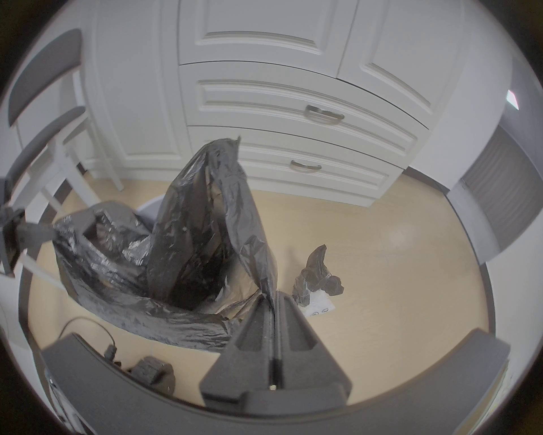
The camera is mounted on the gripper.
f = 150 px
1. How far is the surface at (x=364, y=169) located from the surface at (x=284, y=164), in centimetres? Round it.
30 cm
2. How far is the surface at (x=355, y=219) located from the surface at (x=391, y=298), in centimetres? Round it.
36 cm
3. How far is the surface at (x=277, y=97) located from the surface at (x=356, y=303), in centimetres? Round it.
64 cm
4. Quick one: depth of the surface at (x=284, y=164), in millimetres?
488 mm
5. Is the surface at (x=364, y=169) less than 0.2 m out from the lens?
nope
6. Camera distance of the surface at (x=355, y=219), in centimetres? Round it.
60 cm
